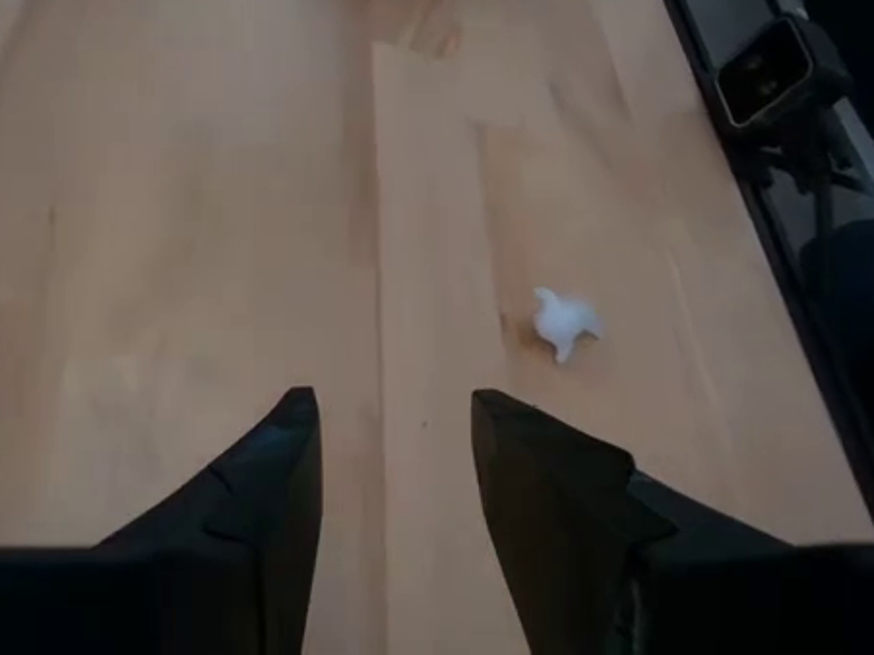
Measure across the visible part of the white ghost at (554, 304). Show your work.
Physical span ≈ 2.3 cm
Edges: (542, 286), (577, 338)
Span in the image = √((577 - 542)² + (338 - 286)²) = 63 px
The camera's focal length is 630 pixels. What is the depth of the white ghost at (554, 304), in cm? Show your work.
Distance from the camera = focal length · physical span / span in the image = 630 · 2.3 / 63 = 23.0 cm
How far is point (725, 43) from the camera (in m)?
0.379
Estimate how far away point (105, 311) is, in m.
0.185
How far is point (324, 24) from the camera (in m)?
0.279
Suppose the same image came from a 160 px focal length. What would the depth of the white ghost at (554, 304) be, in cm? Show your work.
Distance from the camera = focal length · physical span / span in the image = 160 · 2.3 / 63 = 5.8 cm
